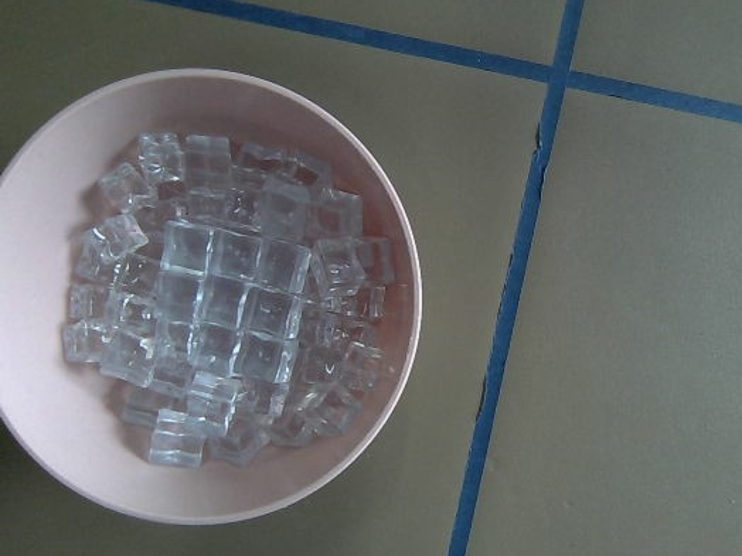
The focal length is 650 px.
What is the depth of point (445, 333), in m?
0.38
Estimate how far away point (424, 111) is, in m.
0.38
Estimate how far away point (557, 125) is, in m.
0.38
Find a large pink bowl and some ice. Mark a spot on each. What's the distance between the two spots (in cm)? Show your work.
Large pink bowl: at (54, 402), depth ~ 32.1 cm
Ice: at (177, 437), depth ~ 33.4 cm
Gap in the image plane ~ 5.9 cm
Depth gap = 33.4 - 32.1 = 1.3 cm
Distance = sqrt(gap in the image plane**2 + depth gap**2) = sqrt(5.9**2 + 1.3**2) = 6.0 cm
